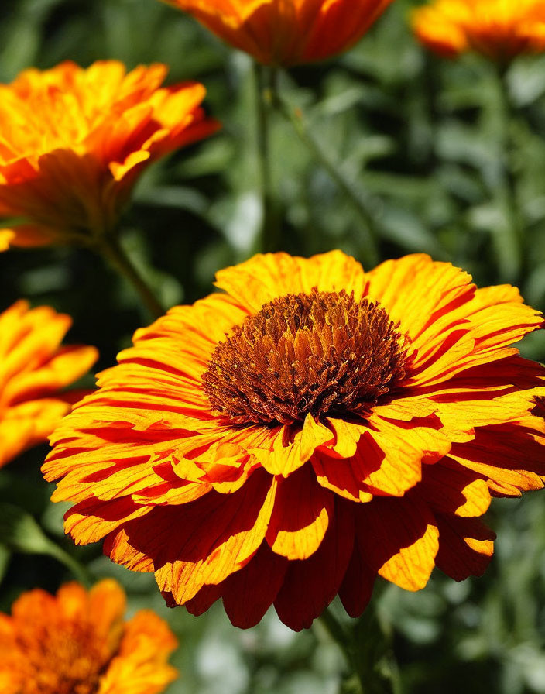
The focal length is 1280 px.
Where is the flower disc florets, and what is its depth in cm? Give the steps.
Position in the image: (305, 360)
Endpoints: (204, 383), (399, 337)
Apparent span = √((399 - 204)² + (383 - 337)²) = 200 px
Actual span ≈ 2.9 cm
Distance from the camera = focal length × actual span / apparent span = 1280 × 2.9 / 200 = 18.6 cm
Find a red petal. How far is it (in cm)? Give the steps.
Position in the image: (317, 574)
Endpoints: (288, 625), (351, 513)
Apparent span = √((351 - 288)² + (625 - 513)²) = 129 px
Actual span ≈ 1.6 cm
Distance from the camera = focal length × actual span / apparent span = 1280 × 1.6 / 129 = 15.9 cm
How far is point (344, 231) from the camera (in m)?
0.268
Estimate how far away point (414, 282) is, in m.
0.191
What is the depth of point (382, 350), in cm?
18.1
